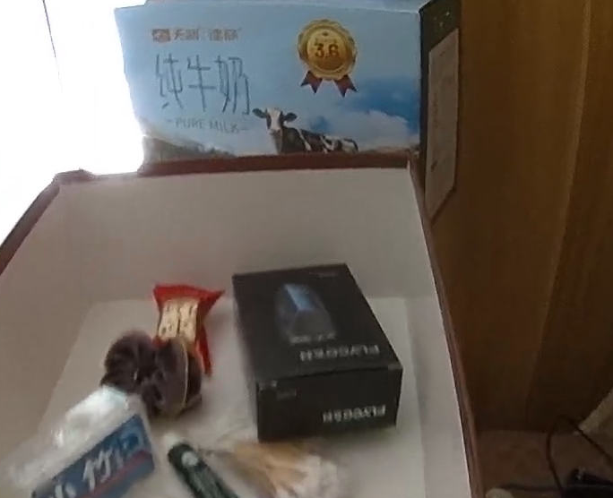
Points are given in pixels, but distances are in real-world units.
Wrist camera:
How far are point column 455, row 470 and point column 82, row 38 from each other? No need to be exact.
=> approximately 1.63 meters
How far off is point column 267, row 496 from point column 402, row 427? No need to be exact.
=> approximately 0.09 meters
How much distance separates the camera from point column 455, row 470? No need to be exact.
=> approximately 0.26 meters
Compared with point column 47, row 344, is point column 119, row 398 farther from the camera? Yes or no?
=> no
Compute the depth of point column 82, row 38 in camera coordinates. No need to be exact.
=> approximately 1.62 meters
